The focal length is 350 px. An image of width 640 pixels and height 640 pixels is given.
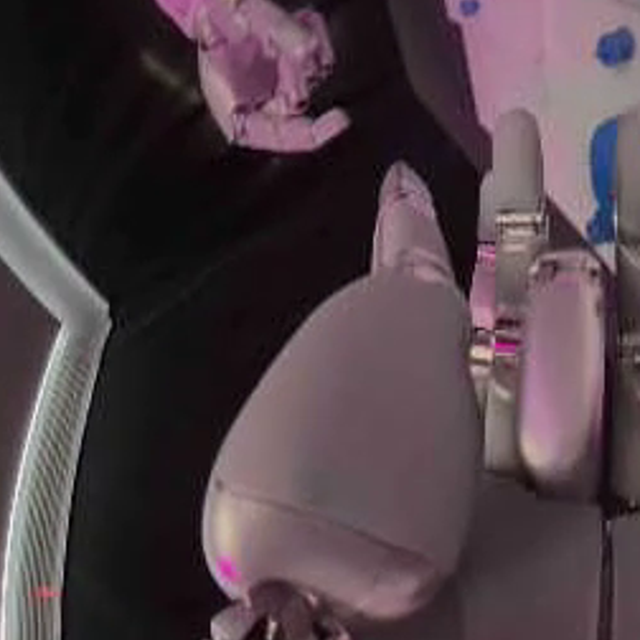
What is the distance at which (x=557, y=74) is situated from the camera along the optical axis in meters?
0.17

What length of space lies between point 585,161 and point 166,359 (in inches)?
45.82

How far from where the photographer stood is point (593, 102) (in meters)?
0.15

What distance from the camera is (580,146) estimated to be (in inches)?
7.03

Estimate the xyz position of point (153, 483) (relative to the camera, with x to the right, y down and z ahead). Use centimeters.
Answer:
(-45.8, 34.9, 86.5)

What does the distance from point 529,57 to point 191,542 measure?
88.9 cm

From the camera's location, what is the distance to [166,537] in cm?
76.0

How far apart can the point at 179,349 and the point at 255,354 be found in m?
0.35

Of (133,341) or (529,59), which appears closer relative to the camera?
(529,59)

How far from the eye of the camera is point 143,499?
2.810 feet

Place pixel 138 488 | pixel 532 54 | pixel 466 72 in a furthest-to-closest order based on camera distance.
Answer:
pixel 138 488 → pixel 466 72 → pixel 532 54

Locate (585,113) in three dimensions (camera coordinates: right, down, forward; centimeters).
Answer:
(16.6, -10.7, 15.8)

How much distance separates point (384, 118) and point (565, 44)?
2.478 feet

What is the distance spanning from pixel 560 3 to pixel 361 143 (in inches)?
30.22

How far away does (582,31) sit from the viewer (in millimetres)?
126

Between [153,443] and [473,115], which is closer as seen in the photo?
[473,115]

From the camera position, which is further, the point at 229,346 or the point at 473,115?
the point at 229,346

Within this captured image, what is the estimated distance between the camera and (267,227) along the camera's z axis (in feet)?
3.31

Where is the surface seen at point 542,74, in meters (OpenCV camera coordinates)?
(0.156, -0.145, 0.188)

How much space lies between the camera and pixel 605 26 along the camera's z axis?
107 mm

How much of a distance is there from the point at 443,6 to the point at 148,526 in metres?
1.04

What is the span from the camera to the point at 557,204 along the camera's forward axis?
0.803ft

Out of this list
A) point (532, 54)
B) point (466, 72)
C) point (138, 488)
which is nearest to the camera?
point (532, 54)
